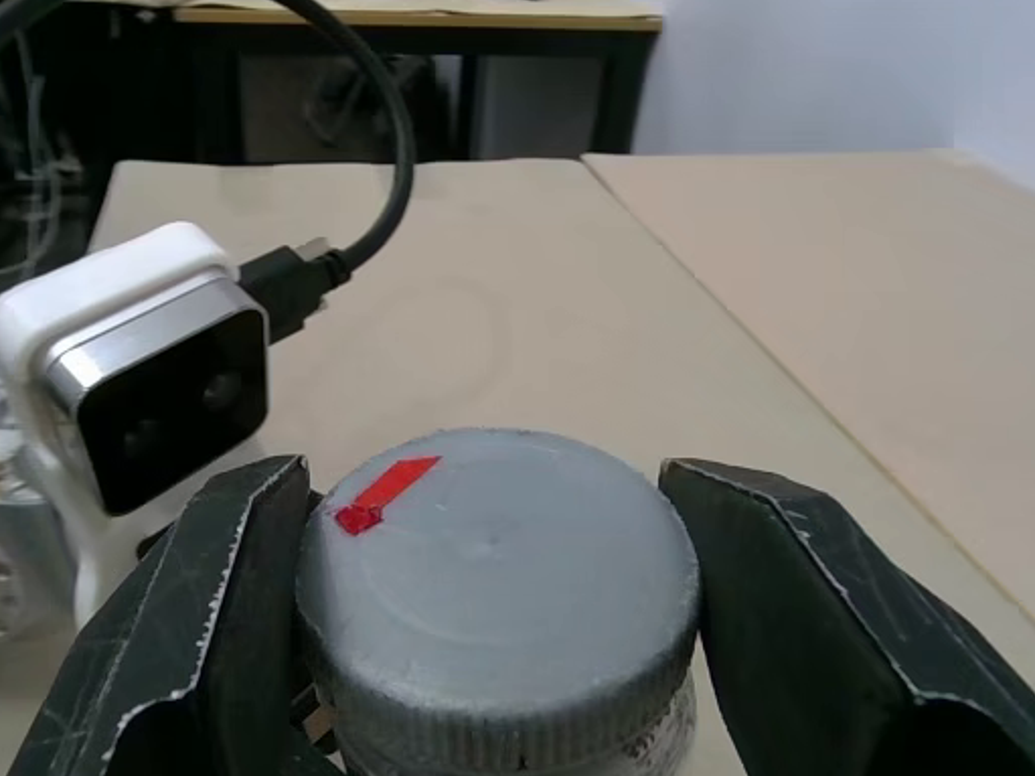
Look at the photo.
Looking through the camera, the grey lid is about 3 inches away.
